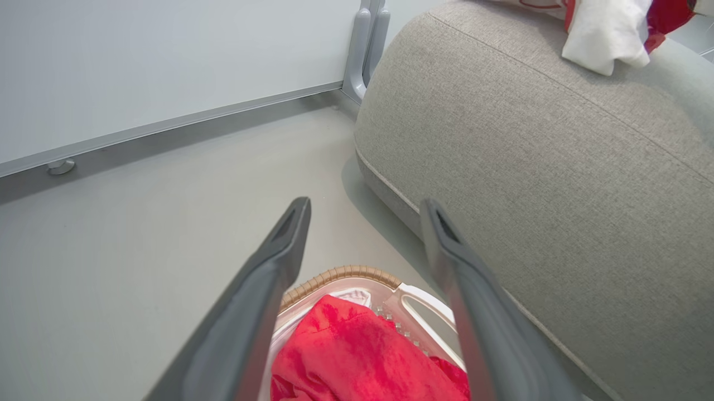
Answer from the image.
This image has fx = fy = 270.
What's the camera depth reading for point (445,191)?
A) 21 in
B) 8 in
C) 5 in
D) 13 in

D) 13 in

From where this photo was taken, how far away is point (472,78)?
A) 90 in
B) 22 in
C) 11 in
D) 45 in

C) 11 in

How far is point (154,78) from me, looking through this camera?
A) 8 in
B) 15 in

B) 15 in

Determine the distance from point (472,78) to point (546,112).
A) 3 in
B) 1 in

A) 3 in

